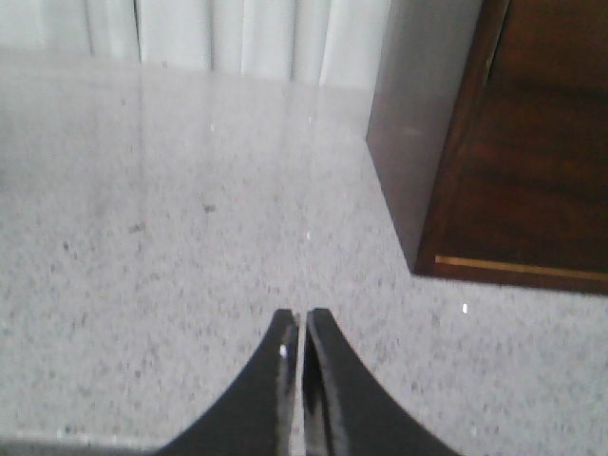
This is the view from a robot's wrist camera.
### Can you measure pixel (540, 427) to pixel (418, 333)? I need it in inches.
I'd say 2.5 inches.

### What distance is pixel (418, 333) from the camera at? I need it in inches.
Depth: 9.5 inches.

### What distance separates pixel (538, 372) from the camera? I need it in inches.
8.9 inches from the camera.

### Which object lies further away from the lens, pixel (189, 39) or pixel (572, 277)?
Pixel (189, 39) sits farther back.

